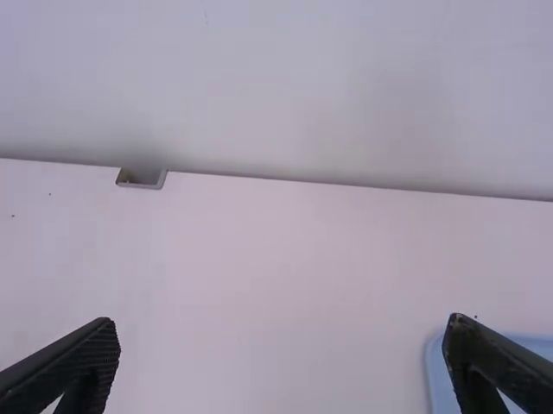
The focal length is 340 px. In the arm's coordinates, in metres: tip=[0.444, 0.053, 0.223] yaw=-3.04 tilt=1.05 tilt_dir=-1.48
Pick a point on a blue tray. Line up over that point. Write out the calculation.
Blue tray: at (442, 396)
Going straight down, the gripper lands at: (279, 407)
Offset right in the image ≈ 0.154 m
Offset up in the image ≈ 0.008 m
Image right, in the arm's axes = (cos(yaw), sin(yaw)) = (cos(-3.04), sin(-3.04)) = (-0.995, -0.101)
Image up, in the arm's axes = (-sin(yaw), cos(yaw)) = (0.101, -0.995)
Move = offset right × image right + offset up × image up = 0.154 × (-0.995, -0.101) + 0.008 × (0.101, -0.995) = (-0.152, -0.024) m
Goal = tip + move = (0.444, 0.053) + (-0.152, -0.024) = (0.292, 0.029) m
Distance to move = √((-0.152)² + (-0.024)²) = 0.154 m
Lined up already (within 0.02 m)? 0.154 ≥ 0.02, so no
